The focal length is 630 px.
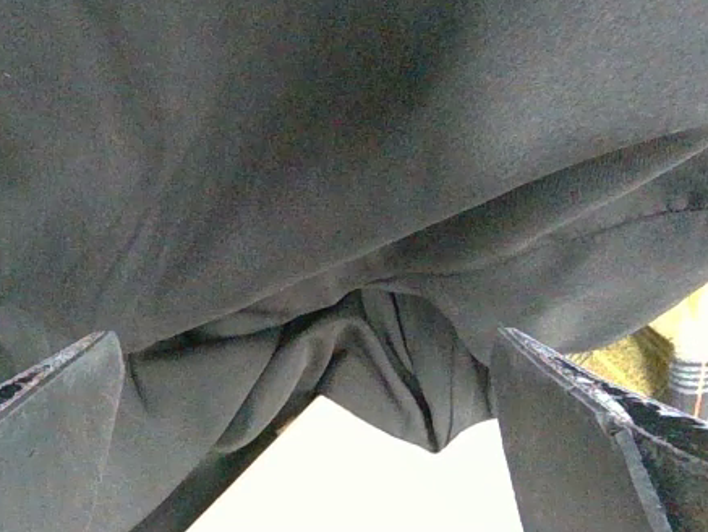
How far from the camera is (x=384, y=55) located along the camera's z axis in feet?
0.439

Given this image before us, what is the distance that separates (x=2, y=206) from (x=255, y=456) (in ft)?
0.579

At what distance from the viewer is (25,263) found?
0.712 feet

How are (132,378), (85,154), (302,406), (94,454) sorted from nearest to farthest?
(94,454) < (85,154) < (132,378) < (302,406)

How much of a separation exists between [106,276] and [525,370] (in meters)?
0.146

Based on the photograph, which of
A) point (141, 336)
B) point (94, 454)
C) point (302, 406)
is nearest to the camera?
point (94, 454)

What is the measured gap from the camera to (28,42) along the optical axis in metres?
0.146

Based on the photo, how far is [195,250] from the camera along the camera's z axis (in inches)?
7.49

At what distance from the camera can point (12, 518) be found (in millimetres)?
90

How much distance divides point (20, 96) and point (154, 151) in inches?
1.45

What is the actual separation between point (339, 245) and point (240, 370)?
123 mm

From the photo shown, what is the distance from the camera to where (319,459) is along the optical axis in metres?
0.329

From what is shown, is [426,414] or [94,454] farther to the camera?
[426,414]

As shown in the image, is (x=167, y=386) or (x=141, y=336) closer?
(x=141, y=336)

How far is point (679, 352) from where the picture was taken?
12.09 inches

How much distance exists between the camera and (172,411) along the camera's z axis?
0.253m

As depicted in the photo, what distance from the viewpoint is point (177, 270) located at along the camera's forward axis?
19.8cm

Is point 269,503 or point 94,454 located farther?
point 269,503

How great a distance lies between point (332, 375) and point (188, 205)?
0.480 ft

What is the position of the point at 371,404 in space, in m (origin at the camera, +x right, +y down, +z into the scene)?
(0.008, 0.067, 0.307)

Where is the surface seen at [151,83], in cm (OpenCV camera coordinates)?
(-4.9, -4.4, 15.1)

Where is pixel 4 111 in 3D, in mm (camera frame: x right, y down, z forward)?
(-94, -42, 163)

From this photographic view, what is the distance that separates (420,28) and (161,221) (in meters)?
0.099
